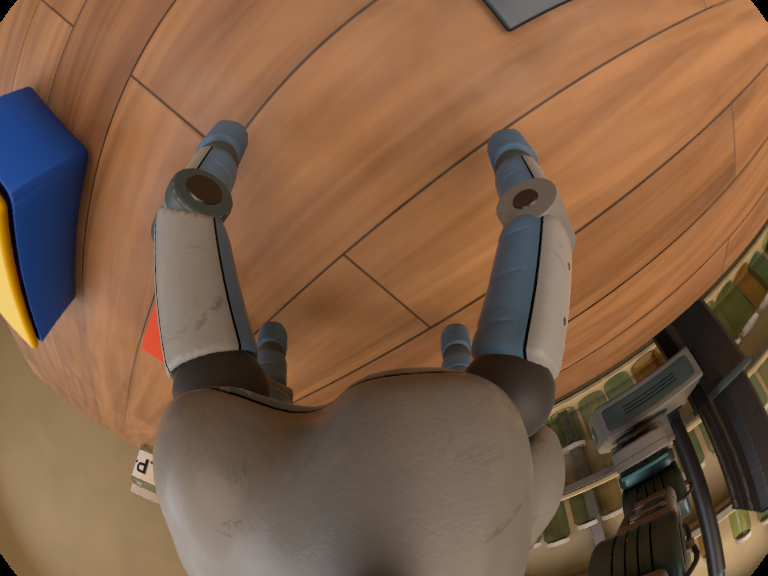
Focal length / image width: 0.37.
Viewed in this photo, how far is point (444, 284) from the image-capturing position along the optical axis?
20.4 cm

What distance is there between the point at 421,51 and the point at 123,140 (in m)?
0.20

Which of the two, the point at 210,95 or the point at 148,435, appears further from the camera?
the point at 148,435

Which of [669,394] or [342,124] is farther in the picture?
[669,394]

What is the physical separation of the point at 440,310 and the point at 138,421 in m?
0.77

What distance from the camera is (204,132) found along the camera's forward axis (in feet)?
0.41

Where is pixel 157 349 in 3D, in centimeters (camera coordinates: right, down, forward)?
(-24.0, 6.5, 22.5)

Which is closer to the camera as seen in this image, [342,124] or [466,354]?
[342,124]

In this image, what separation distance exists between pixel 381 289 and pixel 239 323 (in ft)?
0.50

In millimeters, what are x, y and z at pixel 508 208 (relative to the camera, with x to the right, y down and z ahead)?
(37, -24, 77)

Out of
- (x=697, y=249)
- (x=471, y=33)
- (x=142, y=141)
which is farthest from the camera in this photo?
(x=697, y=249)

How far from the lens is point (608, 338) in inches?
10.49

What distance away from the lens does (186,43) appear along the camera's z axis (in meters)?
0.09

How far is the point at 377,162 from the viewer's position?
147mm

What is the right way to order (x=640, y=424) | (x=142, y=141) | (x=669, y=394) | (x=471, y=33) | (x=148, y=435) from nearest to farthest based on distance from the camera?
(x=471, y=33) < (x=142, y=141) < (x=669, y=394) < (x=640, y=424) < (x=148, y=435)

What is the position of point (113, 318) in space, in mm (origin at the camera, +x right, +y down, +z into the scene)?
(-320, 36, 222)

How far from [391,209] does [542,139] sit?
0.10 meters

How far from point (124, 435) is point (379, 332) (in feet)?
3.72

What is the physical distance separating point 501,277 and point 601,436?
0.63 meters

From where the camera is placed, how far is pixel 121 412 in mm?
436

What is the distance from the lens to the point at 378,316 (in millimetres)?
223

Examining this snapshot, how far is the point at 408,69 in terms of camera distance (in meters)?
0.11

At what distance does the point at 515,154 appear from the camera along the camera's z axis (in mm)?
93
